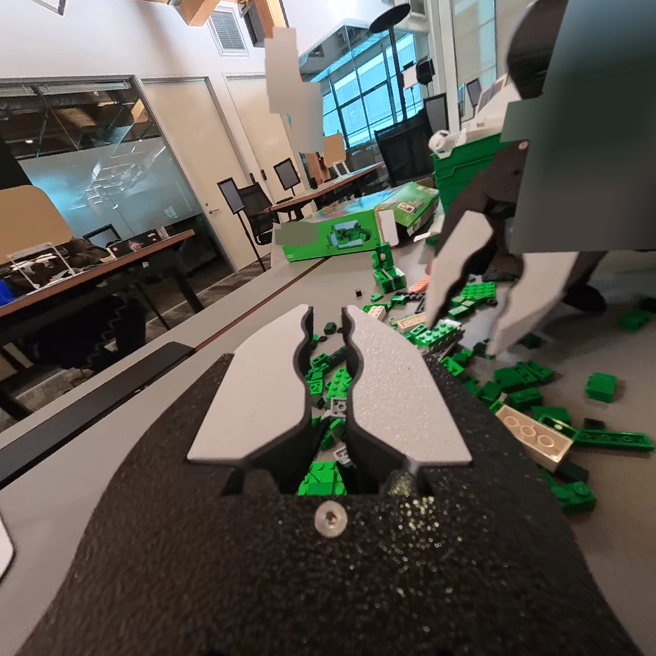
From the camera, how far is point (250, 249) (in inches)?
173.14

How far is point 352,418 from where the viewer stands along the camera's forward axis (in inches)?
2.87

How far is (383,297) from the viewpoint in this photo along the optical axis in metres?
0.363

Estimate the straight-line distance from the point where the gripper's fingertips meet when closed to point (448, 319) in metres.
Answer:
0.179

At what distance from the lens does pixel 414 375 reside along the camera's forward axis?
8.7 cm

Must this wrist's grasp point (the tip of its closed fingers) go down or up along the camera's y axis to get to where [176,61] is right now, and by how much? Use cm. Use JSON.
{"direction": "up", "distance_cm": 325.4}

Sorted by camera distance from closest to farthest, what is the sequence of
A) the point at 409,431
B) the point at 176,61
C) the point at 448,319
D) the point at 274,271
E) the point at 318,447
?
the point at 409,431 → the point at 318,447 → the point at 448,319 → the point at 274,271 → the point at 176,61

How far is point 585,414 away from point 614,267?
192mm

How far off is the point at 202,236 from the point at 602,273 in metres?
4.369

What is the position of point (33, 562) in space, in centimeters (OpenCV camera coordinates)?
(-20.7, 16.4, 19.3)

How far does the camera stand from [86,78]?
2.802 metres

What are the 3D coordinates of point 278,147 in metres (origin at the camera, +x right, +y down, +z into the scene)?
(-0.826, -3.042, 4.637)

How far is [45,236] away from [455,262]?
1661 mm

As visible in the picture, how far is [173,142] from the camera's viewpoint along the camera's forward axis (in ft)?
11.318

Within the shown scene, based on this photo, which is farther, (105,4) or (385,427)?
(105,4)

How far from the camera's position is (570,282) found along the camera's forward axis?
0.161m

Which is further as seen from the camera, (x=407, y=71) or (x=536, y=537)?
(x=407, y=71)

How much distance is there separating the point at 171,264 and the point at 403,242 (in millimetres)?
1451

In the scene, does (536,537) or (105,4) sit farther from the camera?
(105,4)

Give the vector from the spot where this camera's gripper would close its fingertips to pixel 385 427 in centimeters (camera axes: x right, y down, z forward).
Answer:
(1.5, 3.4, -7.3)

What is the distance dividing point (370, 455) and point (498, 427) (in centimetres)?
3.4

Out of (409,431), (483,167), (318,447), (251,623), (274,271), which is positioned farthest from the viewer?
(274,271)

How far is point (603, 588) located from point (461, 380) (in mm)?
118

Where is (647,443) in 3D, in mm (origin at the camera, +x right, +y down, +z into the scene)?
(153, 55, 132)

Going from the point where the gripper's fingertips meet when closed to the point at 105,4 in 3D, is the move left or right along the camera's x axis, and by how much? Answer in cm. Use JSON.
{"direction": "left", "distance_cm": 229.9}

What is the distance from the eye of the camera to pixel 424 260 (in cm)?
42.4

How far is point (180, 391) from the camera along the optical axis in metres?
0.328
